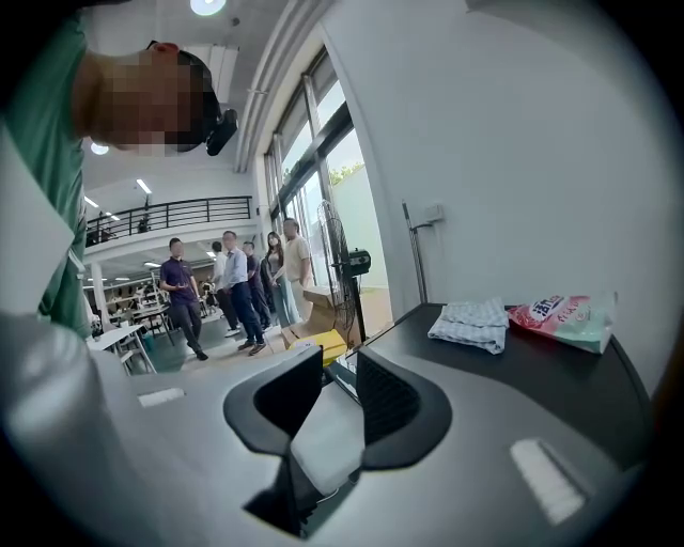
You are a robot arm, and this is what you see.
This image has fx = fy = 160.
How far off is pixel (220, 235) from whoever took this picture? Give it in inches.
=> 150.4 inches.
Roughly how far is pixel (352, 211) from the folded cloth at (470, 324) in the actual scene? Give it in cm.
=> 153.4 centimeters.
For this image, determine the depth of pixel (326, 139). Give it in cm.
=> 160.3 centimeters.
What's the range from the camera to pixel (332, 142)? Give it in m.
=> 1.635 meters.
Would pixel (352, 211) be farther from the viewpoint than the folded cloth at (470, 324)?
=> Yes.
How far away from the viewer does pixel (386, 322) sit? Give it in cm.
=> 153.7 centimeters.
